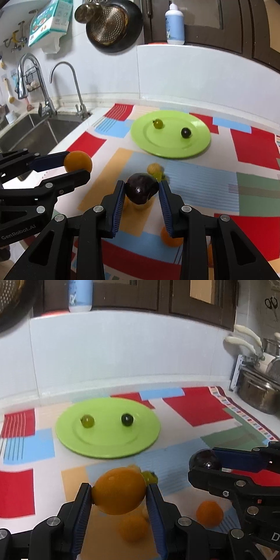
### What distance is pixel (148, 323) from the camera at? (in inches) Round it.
Pixel (148, 323) sits about 17 inches away.

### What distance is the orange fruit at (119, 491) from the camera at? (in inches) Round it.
The orange fruit at (119, 491) sits about 4 inches away.

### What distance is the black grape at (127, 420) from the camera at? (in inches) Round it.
The black grape at (127, 420) sits about 15 inches away.

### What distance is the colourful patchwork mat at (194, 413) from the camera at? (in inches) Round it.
The colourful patchwork mat at (194, 413) sits about 19 inches away.

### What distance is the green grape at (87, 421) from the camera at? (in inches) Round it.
The green grape at (87, 421) sits about 14 inches away.

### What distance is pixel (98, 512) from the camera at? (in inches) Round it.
Pixel (98, 512) sits about 8 inches away.

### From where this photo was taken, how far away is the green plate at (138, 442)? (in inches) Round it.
Roughly 13 inches.

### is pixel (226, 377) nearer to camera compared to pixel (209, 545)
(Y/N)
N

